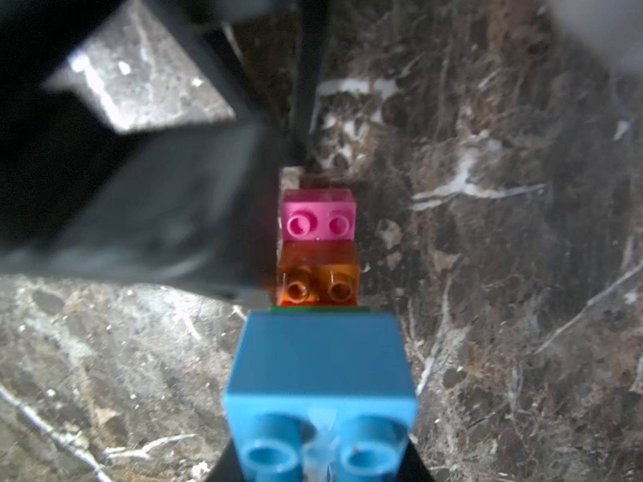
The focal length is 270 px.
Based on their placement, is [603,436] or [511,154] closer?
[511,154]

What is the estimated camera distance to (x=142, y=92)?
0.401 feet

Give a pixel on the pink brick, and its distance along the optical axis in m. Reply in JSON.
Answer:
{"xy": [319, 217], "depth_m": 0.113}

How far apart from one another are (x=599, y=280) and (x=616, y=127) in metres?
0.084

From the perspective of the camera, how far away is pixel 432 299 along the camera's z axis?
0.167m

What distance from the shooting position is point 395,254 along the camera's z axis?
6.12 inches

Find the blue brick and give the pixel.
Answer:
(319, 367)

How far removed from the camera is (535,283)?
167mm

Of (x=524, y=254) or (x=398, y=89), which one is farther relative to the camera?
(x=524, y=254)

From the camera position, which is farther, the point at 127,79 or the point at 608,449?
the point at 608,449

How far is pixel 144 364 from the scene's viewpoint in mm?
171

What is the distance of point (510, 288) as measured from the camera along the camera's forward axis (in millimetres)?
167

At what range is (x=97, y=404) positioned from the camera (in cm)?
17.9

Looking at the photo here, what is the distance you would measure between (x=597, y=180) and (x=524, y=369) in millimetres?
121

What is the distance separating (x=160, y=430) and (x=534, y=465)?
296 millimetres

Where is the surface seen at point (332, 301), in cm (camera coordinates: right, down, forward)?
(0.4, 2.2, 10.4)

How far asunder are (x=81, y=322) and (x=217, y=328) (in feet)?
0.267

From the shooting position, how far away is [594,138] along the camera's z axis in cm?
14.1

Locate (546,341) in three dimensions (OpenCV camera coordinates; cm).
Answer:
(14.9, 6.3, 18.2)
